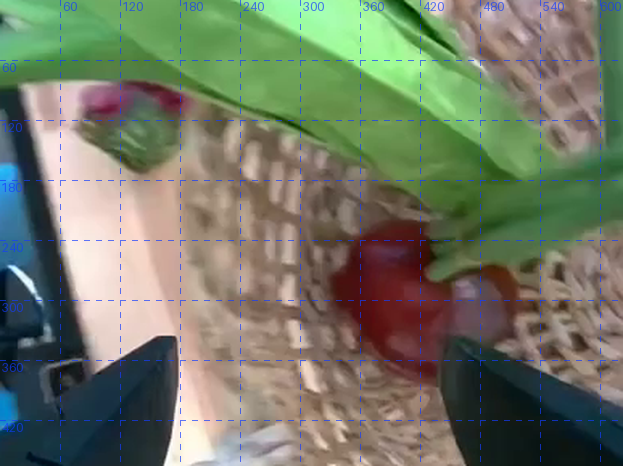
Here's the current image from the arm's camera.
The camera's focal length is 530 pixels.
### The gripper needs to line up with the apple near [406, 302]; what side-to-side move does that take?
Right by 2.2in

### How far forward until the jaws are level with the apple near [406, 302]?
5.6in

